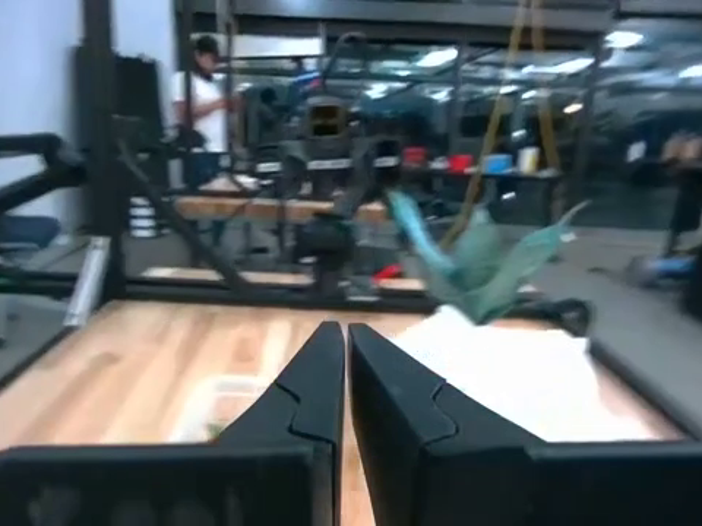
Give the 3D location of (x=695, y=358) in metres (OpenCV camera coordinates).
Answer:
(1.793, 0.501, 2.632)

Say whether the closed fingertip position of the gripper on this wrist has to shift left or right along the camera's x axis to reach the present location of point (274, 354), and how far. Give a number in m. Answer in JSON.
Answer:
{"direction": "left", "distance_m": 0.102}

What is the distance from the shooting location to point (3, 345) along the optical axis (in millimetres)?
1965

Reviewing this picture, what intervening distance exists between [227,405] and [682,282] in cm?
397.0

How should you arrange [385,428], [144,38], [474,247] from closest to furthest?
[385,428]
[474,247]
[144,38]

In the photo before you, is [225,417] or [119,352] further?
[119,352]

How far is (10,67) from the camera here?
3031 millimetres

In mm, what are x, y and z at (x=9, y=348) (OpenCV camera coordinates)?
(-1472, 370, 1929)

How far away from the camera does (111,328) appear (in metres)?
0.649

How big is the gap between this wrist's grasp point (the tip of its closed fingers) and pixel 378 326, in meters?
0.613

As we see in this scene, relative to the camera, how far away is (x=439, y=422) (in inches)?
2.56

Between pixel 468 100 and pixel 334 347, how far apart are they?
4.672m

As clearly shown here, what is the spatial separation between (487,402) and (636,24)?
4.864 metres

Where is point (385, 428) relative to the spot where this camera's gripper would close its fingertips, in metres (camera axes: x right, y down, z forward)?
(0.004, 0.009, -0.031)

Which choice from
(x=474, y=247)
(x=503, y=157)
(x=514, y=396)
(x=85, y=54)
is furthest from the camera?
(x=503, y=157)

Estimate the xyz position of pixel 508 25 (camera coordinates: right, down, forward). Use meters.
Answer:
(1.343, -2.043, 4.197)

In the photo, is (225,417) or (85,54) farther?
(85,54)

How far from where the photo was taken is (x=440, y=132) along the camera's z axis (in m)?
4.458

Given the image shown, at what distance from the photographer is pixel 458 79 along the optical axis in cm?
432.0

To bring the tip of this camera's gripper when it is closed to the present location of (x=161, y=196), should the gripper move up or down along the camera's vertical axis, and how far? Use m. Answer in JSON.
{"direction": "up", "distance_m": 0.130}

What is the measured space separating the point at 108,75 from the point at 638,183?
492.5 cm

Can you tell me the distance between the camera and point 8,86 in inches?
119.18

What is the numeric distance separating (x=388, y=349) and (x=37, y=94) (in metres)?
3.955

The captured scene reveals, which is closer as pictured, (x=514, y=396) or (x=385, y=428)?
(x=385, y=428)

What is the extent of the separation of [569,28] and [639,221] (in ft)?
6.165

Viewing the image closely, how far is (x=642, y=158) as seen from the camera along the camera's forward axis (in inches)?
176.01

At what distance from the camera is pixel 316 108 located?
0.570 m
